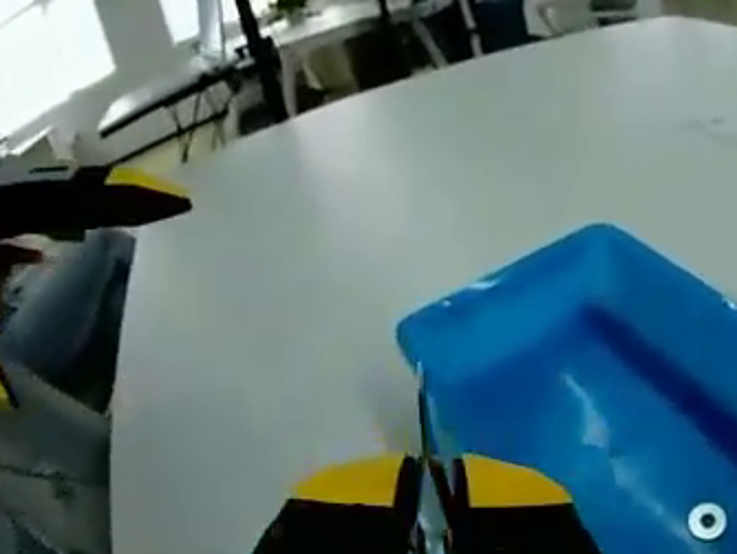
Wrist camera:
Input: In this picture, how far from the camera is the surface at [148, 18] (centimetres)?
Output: 335.1 centimetres.
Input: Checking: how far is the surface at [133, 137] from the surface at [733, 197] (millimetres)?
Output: 4530 millimetres.
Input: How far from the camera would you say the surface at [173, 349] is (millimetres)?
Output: 313 millimetres.
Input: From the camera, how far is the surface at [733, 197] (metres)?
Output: 0.269 metres.
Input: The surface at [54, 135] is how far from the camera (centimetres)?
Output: 337.8 centimetres.
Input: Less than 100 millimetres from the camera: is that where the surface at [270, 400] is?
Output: Nope.
